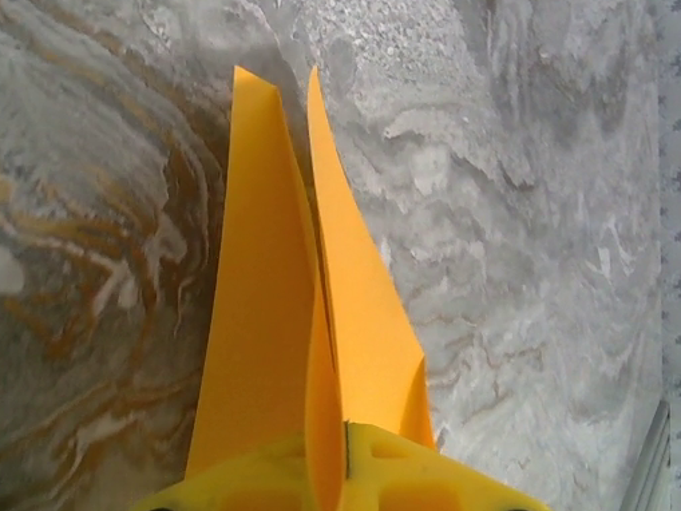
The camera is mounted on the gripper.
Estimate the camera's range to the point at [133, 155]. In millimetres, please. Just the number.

88

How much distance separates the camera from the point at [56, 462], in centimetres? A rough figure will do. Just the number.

8

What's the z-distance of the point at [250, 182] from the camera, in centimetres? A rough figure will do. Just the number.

11

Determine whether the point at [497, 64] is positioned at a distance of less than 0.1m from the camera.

Nope

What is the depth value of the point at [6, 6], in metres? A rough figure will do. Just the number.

0.07

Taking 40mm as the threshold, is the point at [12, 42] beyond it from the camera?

Yep

